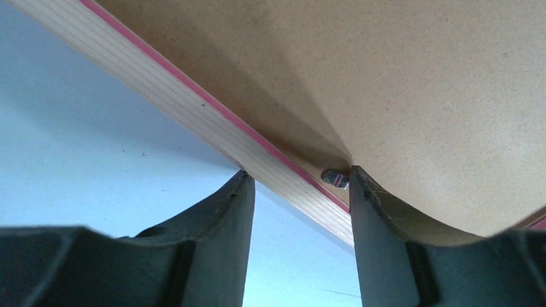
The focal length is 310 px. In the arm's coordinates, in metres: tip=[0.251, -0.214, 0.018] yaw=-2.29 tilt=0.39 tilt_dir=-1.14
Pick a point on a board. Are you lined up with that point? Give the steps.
Board: pixel (446, 68)
Going straight down, the gripper lands at: (304, 174)
Error right in the image: about 0.065 m
Error up in the image: about 0.047 m
Image right, in the arm's axes = (cos(yaw), sin(yaw)) = (cos(-2.29), sin(-2.29)) = (-0.659, -0.752)
Image up, in the arm's axes = (-sin(yaw), cos(yaw)) = (0.752, -0.659)
Move = error right * image right + error up * image up = 0.065 * (-0.659, -0.752) + 0.047 * (0.752, -0.659) = (-0.007, -0.080) m
Target = tip + move = (0.251, -0.214) + (-0.007, -0.080) = (0.244, -0.294) m
Distance to move = sqrt((-0.007)^2 + (-0.080)^2) = 0.080 m
Lined up (within 0.02 m)? 0.080 >= 0.02, so no
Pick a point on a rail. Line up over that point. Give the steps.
Rail: pixel (180, 101)
Going straight down, the gripper lands at: (304, 174)
Error right in the image: about -0.047 m
Error up in the image: about 0.045 m
Image right, in the arm's axes = (cos(yaw), sin(yaw)) = (cos(-2.29), sin(-2.29)) = (-0.659, -0.752)
Image up, in the arm's axes = (-sin(yaw), cos(yaw)) = (0.752, -0.659)
Move = error right * image right + error up * image up = -0.047 * (-0.659, -0.752) + 0.045 * (0.752, -0.659) = (0.065, 0.006) m
Target = tip + move = (0.251, -0.214) + (0.065, 0.006) = (0.316, -0.208) m
Distance to move = sqrt(0.065^2 + 0.006^2) = 0.065 m
Lined up before moving (within 0.02 m)? 0.065 >= 0.02, so no
